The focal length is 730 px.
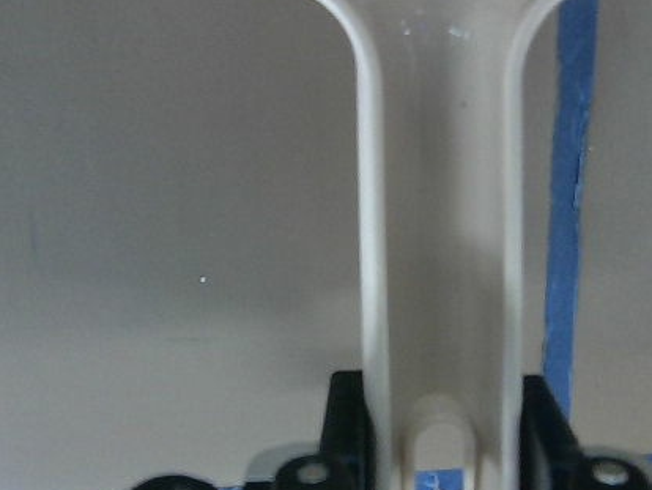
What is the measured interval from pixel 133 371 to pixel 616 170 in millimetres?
148

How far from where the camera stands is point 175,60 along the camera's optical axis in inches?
7.57

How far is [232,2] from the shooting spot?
189mm

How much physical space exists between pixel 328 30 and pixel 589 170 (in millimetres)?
82

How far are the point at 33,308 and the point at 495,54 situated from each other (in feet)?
0.47

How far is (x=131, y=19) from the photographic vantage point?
19.0 centimetres

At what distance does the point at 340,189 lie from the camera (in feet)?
0.66

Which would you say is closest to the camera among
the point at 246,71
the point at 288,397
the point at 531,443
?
the point at 531,443

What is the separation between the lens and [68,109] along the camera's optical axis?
0.20 meters

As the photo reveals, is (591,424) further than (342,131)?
Yes

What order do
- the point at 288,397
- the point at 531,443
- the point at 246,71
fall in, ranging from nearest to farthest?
the point at 531,443
the point at 246,71
the point at 288,397

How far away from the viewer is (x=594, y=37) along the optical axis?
0.624 feet

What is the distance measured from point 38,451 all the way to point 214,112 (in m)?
0.11

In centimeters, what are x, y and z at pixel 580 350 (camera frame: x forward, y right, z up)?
(21.2, 7.6, -3.2)

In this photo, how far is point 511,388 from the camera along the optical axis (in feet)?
0.45

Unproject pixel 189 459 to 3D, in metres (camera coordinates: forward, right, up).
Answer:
(0.218, -0.040, -0.063)

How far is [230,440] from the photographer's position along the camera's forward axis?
8.55 inches

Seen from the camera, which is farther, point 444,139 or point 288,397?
point 288,397

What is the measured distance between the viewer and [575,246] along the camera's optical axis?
8.05 inches

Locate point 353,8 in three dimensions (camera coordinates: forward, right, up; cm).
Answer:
(13.6, 0.5, 4.4)

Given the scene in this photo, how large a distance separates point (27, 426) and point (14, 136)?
8.3 centimetres

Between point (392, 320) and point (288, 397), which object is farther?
point (288, 397)
